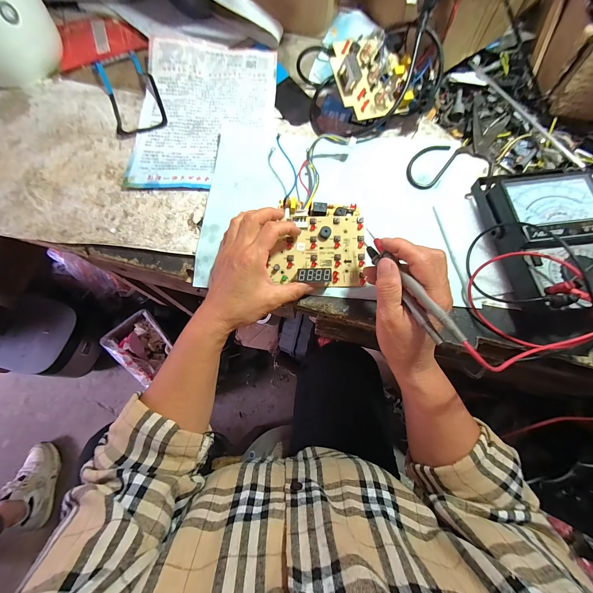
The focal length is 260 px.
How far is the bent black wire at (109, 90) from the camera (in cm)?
42.8
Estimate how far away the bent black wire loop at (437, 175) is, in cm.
38.1
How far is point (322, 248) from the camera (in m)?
0.318
